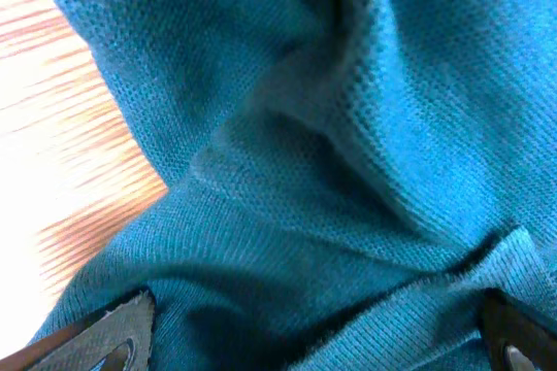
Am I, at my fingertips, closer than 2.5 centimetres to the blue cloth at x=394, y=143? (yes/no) no
